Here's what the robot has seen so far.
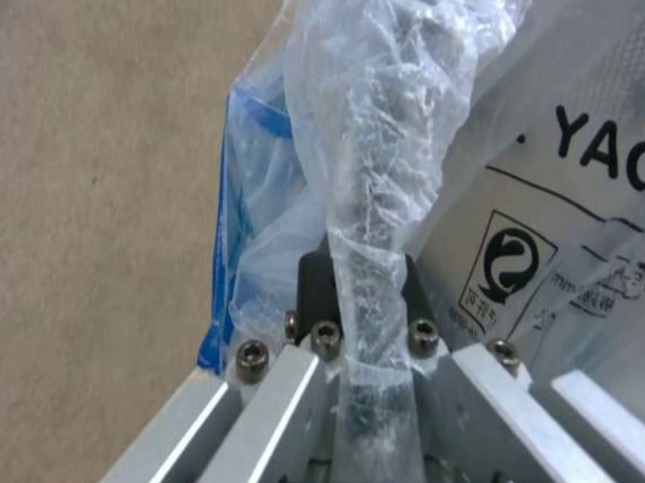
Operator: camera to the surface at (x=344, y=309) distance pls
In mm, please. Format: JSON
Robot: {"value_mm": 101}
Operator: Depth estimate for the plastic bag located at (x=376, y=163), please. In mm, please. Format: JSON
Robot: {"value_mm": 104}
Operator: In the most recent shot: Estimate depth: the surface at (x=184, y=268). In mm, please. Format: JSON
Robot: {"value_mm": 452}
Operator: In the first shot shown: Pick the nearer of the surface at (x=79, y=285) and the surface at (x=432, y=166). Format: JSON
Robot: {"value": "surface at (x=432, y=166)"}
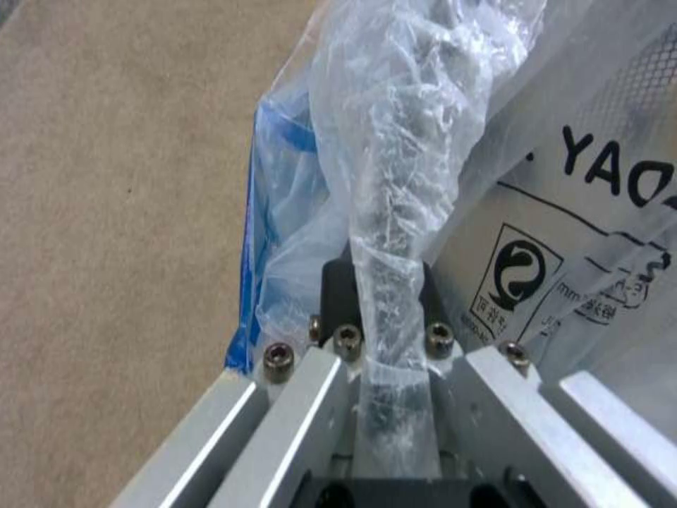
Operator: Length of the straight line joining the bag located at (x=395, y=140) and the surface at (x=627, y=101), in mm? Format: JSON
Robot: {"value_mm": 149}
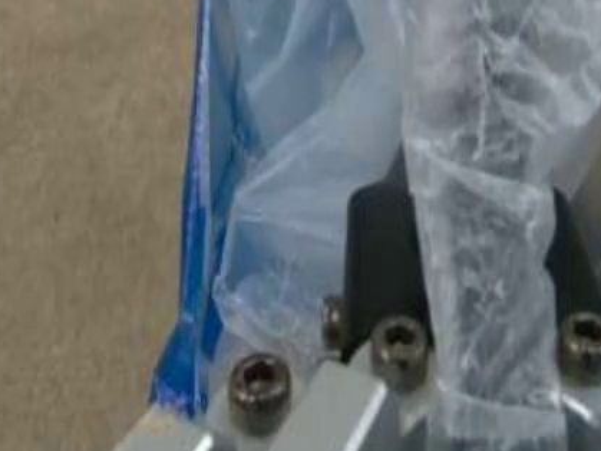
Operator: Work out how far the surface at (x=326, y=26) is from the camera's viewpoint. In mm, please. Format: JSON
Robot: {"value_mm": 171}
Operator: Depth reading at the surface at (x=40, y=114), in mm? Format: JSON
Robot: {"value_mm": 454}
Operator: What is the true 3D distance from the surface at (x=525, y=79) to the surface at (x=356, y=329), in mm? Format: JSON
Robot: {"value_mm": 38}
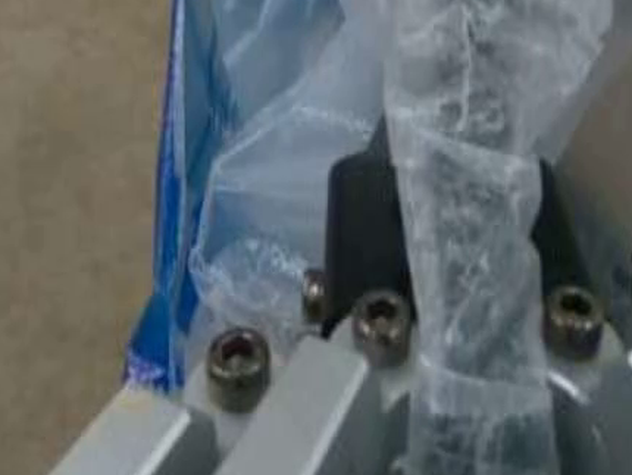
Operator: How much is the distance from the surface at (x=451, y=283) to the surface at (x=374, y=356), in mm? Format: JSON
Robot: {"value_mm": 14}
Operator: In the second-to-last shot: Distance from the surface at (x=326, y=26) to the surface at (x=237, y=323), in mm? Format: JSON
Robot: {"value_mm": 59}
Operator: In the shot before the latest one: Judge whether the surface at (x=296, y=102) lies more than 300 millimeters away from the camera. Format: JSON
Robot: {"value": false}
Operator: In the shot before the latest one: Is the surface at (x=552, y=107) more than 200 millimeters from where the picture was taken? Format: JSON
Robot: {"value": false}
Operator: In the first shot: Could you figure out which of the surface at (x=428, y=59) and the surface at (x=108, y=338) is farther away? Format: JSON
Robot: {"value": "surface at (x=108, y=338)"}
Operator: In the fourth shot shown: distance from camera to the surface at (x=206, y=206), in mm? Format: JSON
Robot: {"value_mm": 176}
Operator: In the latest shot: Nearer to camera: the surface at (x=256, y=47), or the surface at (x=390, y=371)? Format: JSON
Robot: {"value": "surface at (x=390, y=371)"}
